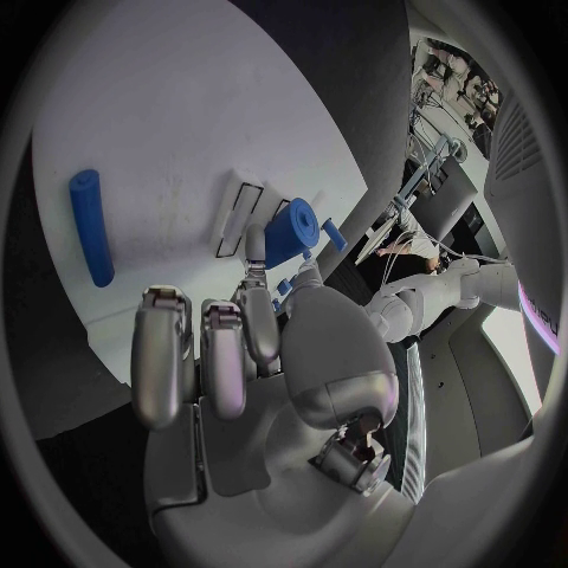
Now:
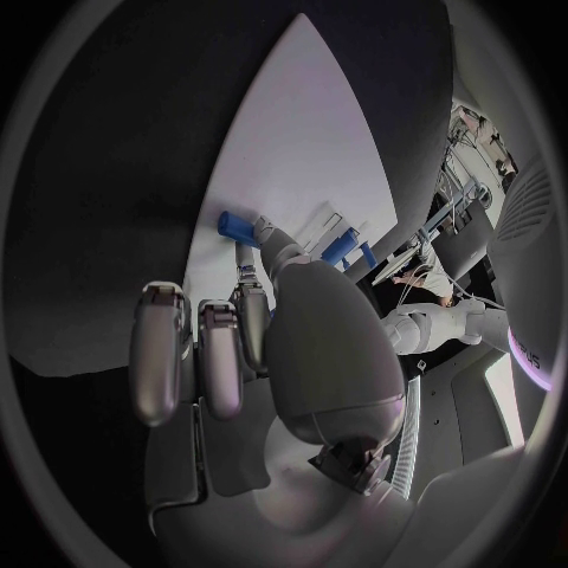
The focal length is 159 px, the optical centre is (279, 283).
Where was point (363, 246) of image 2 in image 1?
[327, 227]
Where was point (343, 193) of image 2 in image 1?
[258, 153]
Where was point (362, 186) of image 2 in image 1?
[292, 136]
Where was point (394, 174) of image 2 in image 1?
[346, 116]
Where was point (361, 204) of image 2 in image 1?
[302, 166]
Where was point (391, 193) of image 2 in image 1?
[348, 147]
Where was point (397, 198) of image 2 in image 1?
[359, 155]
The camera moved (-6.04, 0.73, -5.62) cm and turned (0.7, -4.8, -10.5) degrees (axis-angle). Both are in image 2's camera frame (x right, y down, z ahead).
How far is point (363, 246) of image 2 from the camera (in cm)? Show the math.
In image 1: (327, 227)
Lens distortion: too large to triangulate
Estimated depth: about 27.6 cm
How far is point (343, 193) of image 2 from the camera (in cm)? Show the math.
In image 1: (258, 153)
Lens distortion: too large to triangulate
Estimated depth: about 14.9 cm
